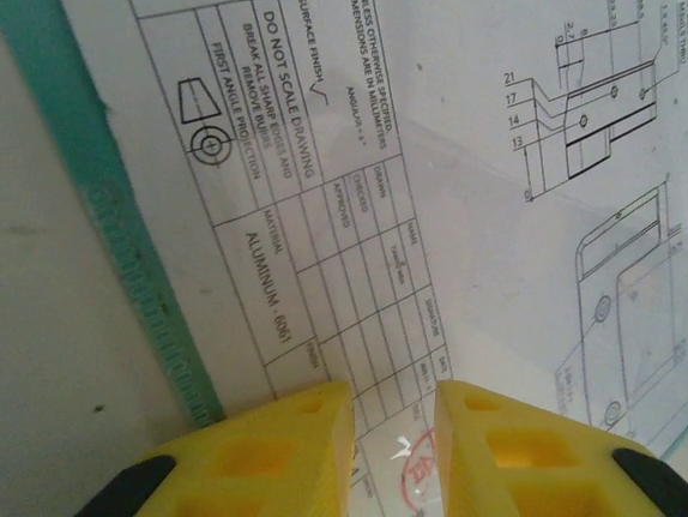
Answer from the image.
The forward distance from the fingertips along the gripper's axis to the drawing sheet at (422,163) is 2.3 cm.
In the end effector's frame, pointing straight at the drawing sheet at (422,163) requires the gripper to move up.
